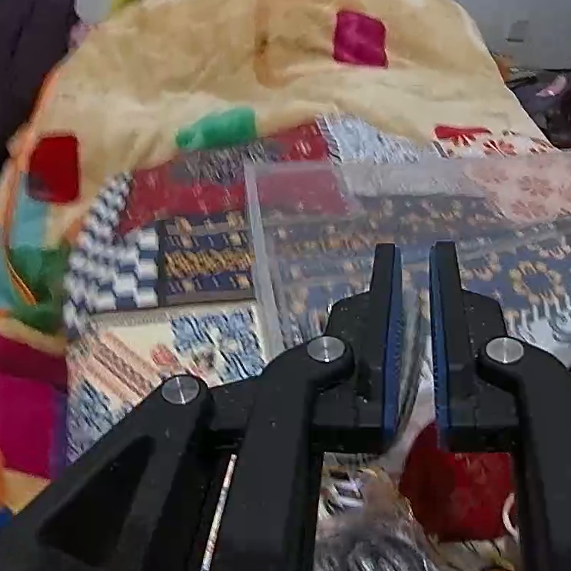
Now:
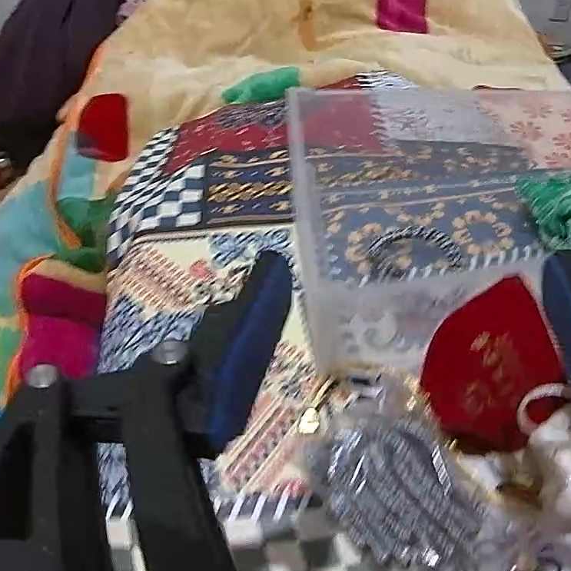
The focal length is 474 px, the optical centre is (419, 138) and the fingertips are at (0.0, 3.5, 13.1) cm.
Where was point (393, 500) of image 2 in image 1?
out of view
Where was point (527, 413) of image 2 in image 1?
[510, 516]
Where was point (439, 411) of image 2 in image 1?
[422, 517]
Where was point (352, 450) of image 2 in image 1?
[340, 557]
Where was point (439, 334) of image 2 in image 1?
[420, 441]
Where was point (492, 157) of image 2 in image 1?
[456, 209]
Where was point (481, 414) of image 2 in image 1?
[465, 517]
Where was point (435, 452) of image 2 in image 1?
[423, 556]
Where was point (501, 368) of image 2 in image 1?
[484, 473]
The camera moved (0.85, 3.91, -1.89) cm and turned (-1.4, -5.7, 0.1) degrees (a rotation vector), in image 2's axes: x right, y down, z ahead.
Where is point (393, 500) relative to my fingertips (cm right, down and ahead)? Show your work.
Match in image 1: out of view, so can't triangulate
Estimated depth ≈ 13.8 cm
Right of the camera ≈ -0.9 cm
Down from the camera ≈ 13.5 cm
From the fingertips = (right, down, depth) − fingertips = (-0.9, 13.5, 13.8) − (0.0, 3.5, 13.1) = (-0.9, 10.0, 0.7) cm
Between the fingers? no
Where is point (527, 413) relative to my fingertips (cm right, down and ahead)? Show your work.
Match in image 1: (510, 516)
Lens distortion: too large to triangulate
Estimated depth ≈ 16.2 cm
Right of the camera ≈ 4.3 cm
Down from the camera ≈ 11.0 cm
From the fingertips = (right, down, depth) − fingertips = (4.3, 11.0, 16.2) − (0.0, 3.5, 13.1) = (4.3, 7.5, 3.1) cm
Between the fingers? no
